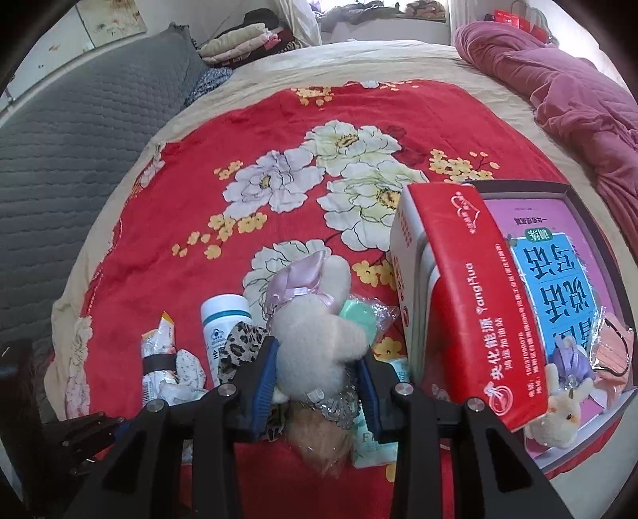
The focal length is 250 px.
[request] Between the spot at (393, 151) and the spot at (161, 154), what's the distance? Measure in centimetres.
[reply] 56.8
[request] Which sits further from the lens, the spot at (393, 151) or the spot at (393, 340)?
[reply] spot at (393, 151)
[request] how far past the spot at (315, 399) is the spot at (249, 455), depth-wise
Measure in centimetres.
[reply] 6.3
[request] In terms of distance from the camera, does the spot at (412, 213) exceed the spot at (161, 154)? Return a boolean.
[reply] false
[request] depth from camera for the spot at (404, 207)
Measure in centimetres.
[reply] 16.3
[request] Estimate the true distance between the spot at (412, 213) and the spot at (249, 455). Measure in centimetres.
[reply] 23.1
